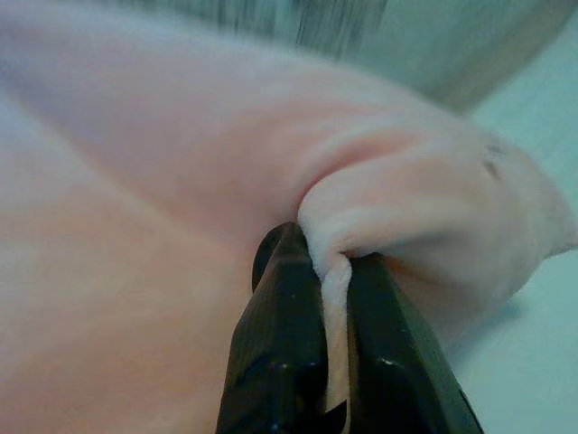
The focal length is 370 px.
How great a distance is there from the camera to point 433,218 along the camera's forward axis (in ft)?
0.258

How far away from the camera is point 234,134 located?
0.105 meters

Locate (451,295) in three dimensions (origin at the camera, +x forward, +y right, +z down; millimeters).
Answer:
(101, 45, 22)

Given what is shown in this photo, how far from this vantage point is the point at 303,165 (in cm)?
9.5

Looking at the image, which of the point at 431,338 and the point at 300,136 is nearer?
the point at 431,338

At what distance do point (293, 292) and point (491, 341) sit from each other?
0.328 metres

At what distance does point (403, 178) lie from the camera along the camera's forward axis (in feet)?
0.267

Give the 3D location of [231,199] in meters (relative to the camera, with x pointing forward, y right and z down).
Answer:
(0.108, -0.016, -0.004)

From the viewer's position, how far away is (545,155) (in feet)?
1.650

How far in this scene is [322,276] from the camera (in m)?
0.067

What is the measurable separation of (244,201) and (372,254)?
0.151ft

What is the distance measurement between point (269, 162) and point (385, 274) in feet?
0.156

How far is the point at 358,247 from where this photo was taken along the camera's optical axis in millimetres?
69

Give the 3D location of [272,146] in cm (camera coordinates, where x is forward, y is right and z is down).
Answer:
(10.1, -0.4, -1.9)

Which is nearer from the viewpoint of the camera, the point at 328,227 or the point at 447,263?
the point at 328,227

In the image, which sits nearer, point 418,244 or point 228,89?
point 418,244

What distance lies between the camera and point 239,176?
105mm

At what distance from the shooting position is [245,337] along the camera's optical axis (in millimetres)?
62

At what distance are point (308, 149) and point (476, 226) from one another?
4.6cm
